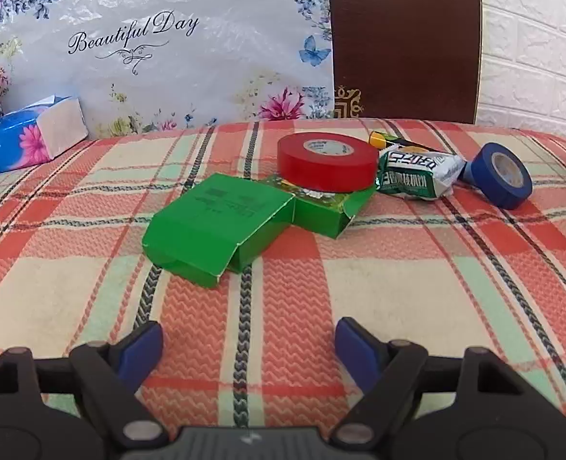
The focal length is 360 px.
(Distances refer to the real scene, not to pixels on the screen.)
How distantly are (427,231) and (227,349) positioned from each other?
151 mm

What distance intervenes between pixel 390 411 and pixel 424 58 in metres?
0.450

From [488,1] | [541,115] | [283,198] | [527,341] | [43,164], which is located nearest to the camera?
[527,341]

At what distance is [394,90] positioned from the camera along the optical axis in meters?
0.420

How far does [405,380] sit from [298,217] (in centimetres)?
15.7

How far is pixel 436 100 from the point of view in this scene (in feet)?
1.397

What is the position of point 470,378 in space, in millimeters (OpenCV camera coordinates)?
(46, 35, 73)

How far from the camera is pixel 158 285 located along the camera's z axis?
0.179 m

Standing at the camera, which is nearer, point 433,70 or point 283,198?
point 283,198

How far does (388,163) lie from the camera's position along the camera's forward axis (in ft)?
0.859

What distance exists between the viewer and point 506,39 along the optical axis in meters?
0.399

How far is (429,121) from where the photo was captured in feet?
1.330

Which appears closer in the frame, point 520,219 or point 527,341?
point 527,341

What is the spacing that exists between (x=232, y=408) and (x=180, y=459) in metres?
0.078

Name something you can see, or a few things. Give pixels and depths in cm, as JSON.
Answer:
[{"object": "green-and-white packet", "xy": [420, 174], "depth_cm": 24.2}, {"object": "green box", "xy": [217, 228], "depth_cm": 18.7}, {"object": "dark headboard", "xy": [403, 37], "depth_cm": 38.4}, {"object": "plaid cloth", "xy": [65, 278], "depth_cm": 18.2}, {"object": "blue tape roll", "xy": [499, 174], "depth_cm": 24.8}]

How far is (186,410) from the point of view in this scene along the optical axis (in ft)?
0.394

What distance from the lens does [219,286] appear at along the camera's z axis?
0.180m

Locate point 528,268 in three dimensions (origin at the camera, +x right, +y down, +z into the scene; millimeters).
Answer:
(159, 23, 191)
